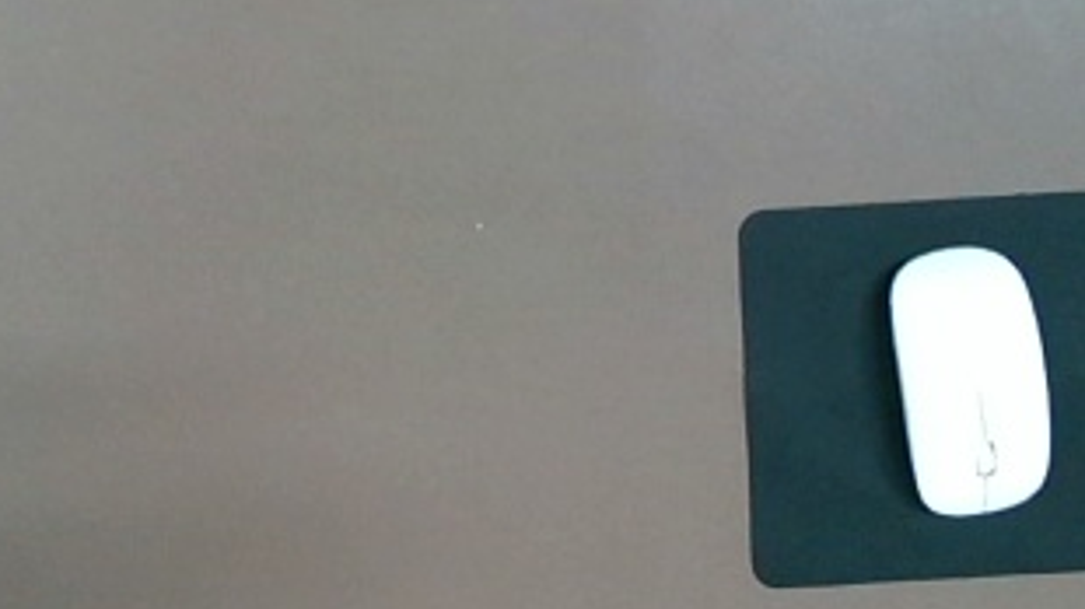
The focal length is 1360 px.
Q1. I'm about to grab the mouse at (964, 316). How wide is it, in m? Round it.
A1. Around 0.06 m across.

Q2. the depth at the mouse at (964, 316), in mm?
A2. Somewhere near 555 mm.

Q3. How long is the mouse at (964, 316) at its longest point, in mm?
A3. That's around 111 mm.

